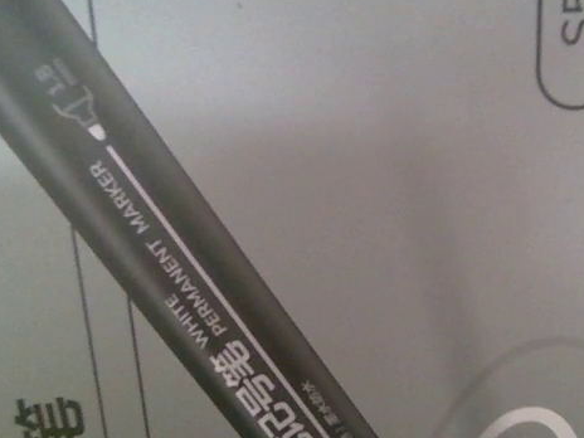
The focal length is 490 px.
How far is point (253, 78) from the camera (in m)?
0.052
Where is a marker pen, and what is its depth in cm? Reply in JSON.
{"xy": [25, 63], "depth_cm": 4.9}
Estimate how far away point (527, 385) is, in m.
0.061
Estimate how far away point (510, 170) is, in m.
0.055
